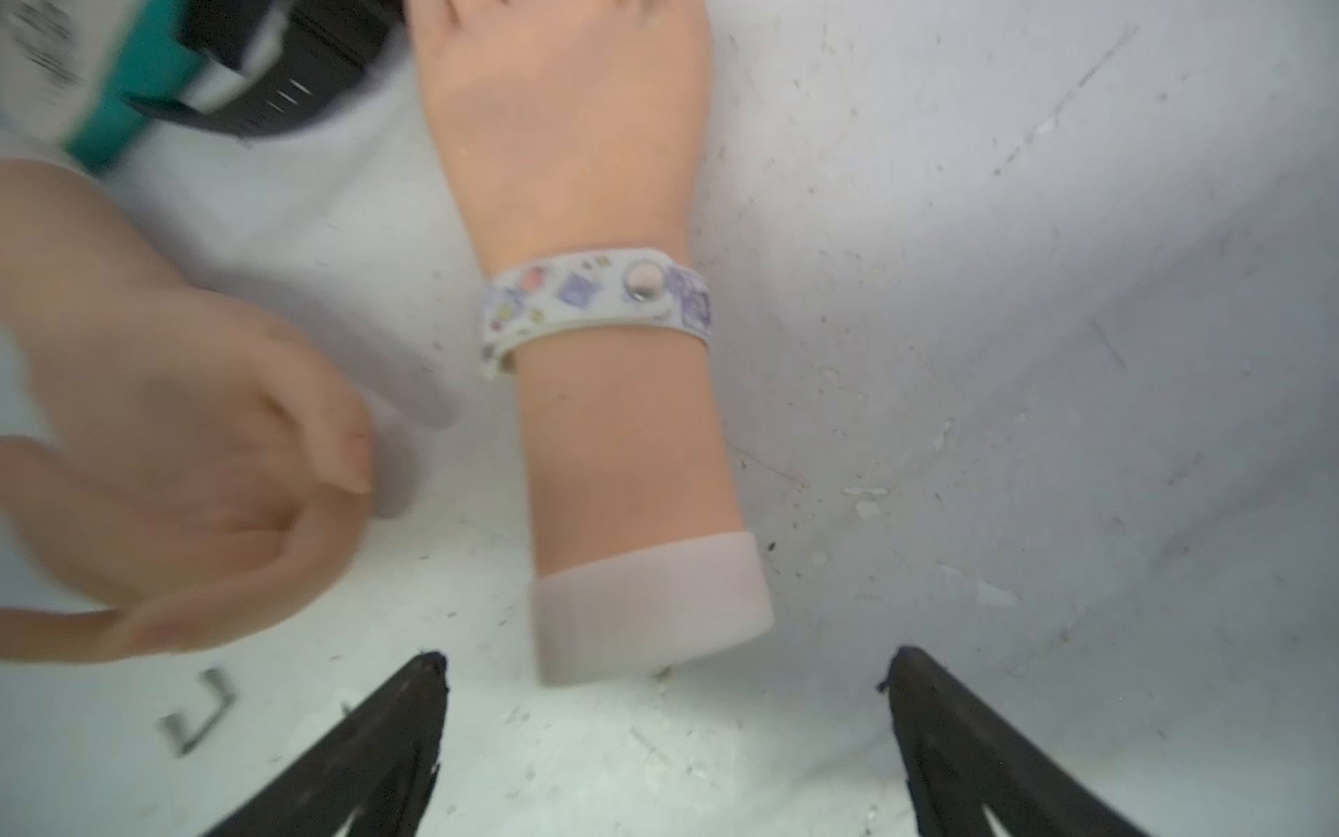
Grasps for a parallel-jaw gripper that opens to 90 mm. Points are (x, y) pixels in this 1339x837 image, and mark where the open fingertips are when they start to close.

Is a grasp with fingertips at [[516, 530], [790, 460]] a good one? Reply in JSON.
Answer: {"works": true}

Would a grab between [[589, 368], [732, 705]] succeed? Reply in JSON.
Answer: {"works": false, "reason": "finger_hits_object"}

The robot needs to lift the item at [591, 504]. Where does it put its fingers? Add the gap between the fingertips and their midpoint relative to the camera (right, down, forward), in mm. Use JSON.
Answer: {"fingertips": [[517, 477], [768, 416]], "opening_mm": 67, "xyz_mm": [-6, 9, 120]}

